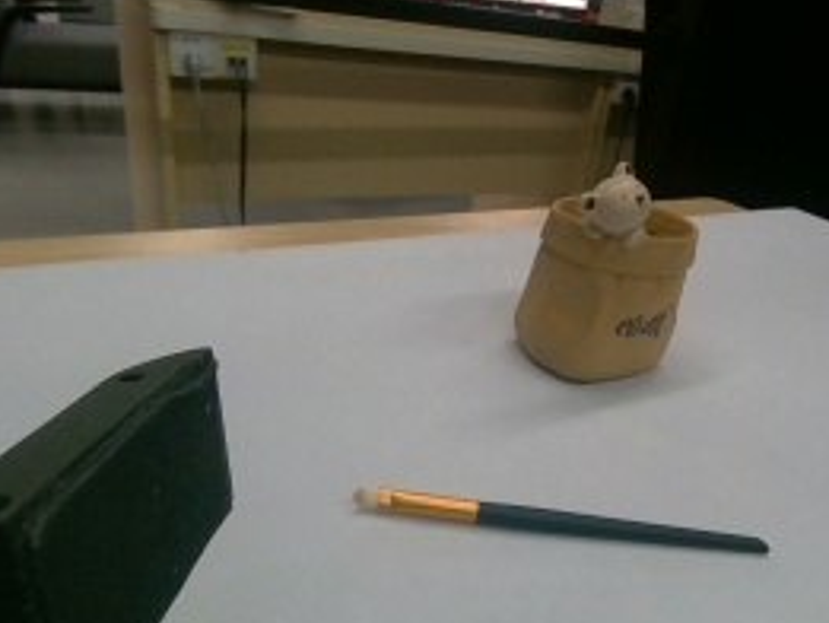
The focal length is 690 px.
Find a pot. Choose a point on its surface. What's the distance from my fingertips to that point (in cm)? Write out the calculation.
Where the fingertips would meet: at (553, 377), depth ≈ 11.2 cm
Pot: at (601, 287), depth ≈ 32.2 cm
Ahead = object depth − fingertip depth = 32.2 − 11.2 = 21.0 cm
Right of the fingertips ≈ 4.1 cm
Down from the fingertips ≈ -3.8 cm
Total distance = √(ahead² + right² + down²) = √(21.0² + 4.1² + (-3.8)²) = 21.7 cm
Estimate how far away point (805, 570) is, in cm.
24.9
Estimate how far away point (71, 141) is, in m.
2.975
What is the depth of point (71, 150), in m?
2.854
